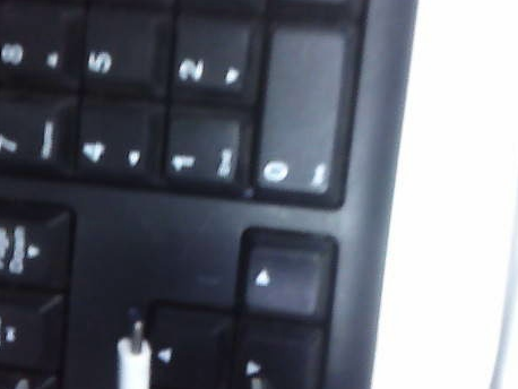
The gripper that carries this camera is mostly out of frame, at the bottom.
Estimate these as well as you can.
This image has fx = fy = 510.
Q1. Gripper pointing at the black keyboard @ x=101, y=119 with under 2 cm of offset from its axis?
A: No B: Yes
A1. A: No

Q2. How much does the wrist need to advance for the fingertips to be even with the black keyboard?
A: 2 cm B: 6 cm C: 3 cm D: 11 cm
A2. C: 3 cm

